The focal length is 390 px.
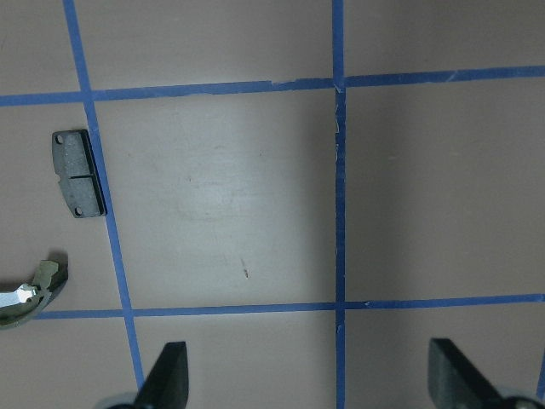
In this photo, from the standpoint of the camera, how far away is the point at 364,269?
42.8 cm

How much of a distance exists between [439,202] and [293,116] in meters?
0.173

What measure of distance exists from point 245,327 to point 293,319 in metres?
0.056

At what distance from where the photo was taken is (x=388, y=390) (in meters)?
0.477

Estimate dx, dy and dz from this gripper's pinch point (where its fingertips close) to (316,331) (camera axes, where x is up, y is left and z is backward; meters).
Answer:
(-0.087, -0.035, -0.293)

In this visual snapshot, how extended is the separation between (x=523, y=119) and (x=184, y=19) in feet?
1.082

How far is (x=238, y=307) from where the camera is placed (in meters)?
0.445

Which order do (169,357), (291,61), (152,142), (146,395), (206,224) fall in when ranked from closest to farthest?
1. (146,395)
2. (169,357)
3. (291,61)
4. (152,142)
5. (206,224)

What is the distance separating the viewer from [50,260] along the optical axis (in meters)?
0.432

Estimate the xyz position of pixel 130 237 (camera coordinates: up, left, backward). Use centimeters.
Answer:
(-3.3, 15.4, -42.2)

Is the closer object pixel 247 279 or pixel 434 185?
pixel 434 185

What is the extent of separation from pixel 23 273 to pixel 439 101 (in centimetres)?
47.2

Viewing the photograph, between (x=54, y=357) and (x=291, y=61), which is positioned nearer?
(x=291, y=61)

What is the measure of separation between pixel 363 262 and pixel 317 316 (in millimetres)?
83

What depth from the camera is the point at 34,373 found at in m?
0.480

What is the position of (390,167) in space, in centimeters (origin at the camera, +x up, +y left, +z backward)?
(3.8, -11.5, -39.2)

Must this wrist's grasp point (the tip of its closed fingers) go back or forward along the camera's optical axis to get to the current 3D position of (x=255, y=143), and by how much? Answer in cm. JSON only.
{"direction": "forward", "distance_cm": 22.8}

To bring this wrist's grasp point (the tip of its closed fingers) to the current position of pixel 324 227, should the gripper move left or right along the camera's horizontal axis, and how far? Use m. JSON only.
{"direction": "right", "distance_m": 0.039}

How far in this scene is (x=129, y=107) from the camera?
380 mm

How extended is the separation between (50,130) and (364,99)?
30.6 cm

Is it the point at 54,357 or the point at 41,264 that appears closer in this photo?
the point at 41,264

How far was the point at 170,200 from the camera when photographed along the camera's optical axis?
1.338ft

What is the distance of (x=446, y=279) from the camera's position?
16.91 inches

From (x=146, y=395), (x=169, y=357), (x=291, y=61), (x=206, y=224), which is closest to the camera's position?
(x=146, y=395)

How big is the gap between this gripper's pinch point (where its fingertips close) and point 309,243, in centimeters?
26.1

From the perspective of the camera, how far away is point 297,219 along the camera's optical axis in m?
0.411

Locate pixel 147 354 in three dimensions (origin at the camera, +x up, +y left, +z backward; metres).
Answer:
(-0.175, 0.151, -0.468)
